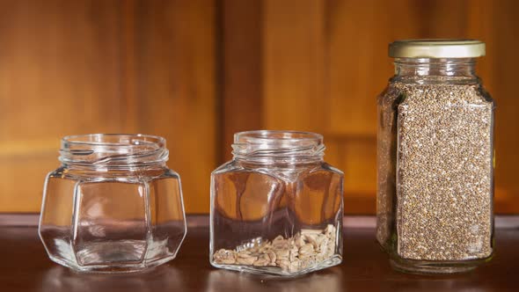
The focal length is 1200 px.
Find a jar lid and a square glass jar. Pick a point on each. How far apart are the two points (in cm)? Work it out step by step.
Jar lid: at (436, 48), depth ≈ 76.7 cm
Square glass jar: at (276, 206), depth ≈ 77.9 cm
Gap across the image ≈ 14.4 cm
Depth gap = 77.9 - 76.7 = 1.2 cm
Total distance = sqrt(gap across the image^2 + depth gap^2) = sqrt(14.4^2 + 1.2^2) = 14.4 cm
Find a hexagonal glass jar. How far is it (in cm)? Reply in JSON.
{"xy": [113, 204], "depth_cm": 79.4}
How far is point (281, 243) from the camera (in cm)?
77.5
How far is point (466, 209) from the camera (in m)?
0.774
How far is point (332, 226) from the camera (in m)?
0.807
